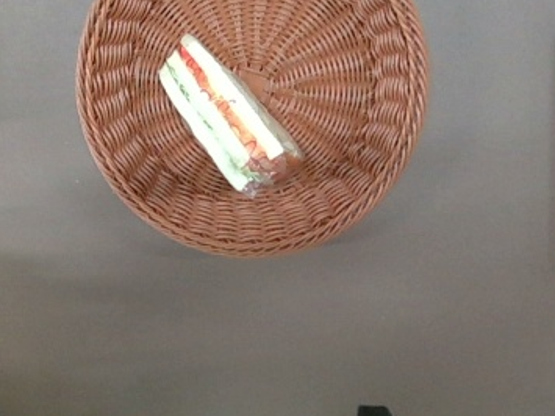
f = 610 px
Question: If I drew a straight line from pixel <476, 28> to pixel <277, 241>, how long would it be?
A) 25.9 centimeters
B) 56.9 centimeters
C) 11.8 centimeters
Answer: A)

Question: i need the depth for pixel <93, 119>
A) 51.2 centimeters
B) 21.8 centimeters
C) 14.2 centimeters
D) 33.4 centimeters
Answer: A)

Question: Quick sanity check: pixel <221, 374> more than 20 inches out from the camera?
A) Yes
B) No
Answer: A)

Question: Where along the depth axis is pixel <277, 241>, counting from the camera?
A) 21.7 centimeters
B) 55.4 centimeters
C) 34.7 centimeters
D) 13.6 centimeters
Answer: B)

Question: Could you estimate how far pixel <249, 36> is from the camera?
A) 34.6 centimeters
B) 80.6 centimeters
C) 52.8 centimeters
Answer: C)

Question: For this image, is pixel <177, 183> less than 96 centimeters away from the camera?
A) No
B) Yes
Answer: B)

